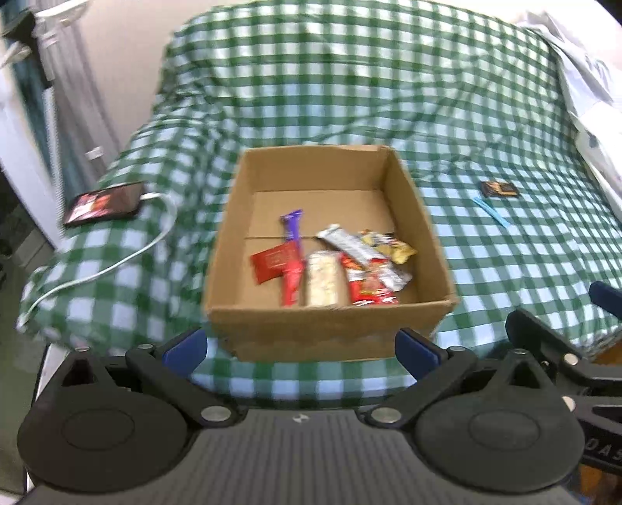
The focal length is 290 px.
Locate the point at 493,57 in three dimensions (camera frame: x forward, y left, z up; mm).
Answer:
(535, -545, 578)

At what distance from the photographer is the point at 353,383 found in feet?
1.196

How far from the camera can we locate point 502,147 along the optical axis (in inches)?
25.91

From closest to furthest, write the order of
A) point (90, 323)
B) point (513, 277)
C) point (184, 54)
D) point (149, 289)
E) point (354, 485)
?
point (354, 485) → point (90, 323) → point (149, 289) → point (513, 277) → point (184, 54)

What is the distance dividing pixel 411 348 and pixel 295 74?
728 millimetres

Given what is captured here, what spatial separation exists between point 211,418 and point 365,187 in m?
0.563

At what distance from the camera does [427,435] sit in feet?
0.161

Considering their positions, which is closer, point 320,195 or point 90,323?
point 90,323

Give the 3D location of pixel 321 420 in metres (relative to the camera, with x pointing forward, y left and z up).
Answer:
(0.058, -0.004, -0.036)

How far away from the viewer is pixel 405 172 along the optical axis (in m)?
0.446

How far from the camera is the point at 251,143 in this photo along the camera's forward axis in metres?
0.716

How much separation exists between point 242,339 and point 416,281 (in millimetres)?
261

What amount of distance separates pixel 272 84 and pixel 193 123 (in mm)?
227

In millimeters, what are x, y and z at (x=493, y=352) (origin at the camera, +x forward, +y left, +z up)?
(350, -288, -141)

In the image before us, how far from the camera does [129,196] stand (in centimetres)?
38.0

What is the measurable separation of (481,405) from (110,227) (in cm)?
44.8

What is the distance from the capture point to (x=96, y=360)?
0.074 m

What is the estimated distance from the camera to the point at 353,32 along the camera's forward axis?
559mm

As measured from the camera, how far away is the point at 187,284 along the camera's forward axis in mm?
456

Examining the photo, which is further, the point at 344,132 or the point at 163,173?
the point at 344,132

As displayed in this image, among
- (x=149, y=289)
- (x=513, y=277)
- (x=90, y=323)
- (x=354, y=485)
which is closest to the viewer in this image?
(x=354, y=485)

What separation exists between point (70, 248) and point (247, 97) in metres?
0.561

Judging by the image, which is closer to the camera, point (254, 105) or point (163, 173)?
point (163, 173)
